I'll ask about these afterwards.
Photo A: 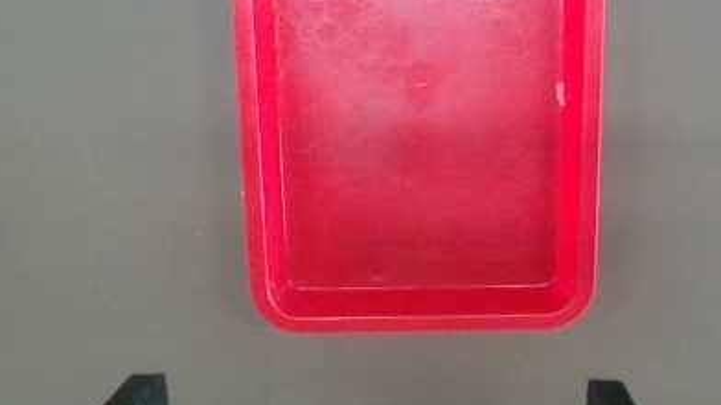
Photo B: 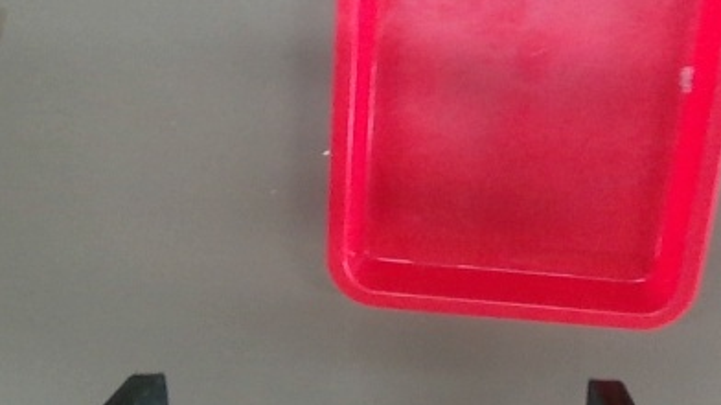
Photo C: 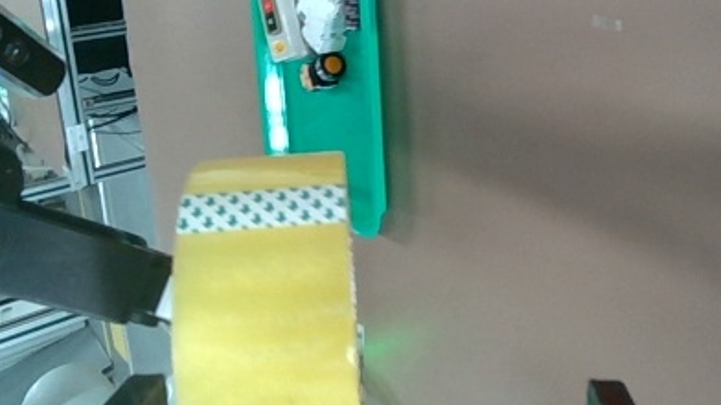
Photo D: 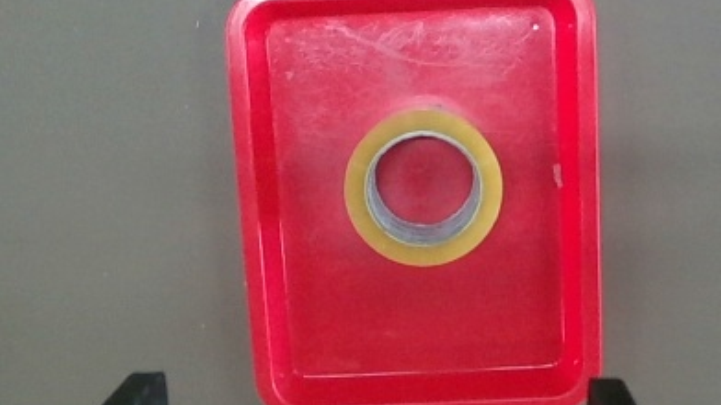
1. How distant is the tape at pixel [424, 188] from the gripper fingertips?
0.389m
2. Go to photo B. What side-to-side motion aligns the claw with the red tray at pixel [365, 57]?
0.031m to the left
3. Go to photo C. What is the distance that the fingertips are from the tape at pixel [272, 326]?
0.052m
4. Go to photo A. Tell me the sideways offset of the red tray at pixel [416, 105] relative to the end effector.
0.003m to the right
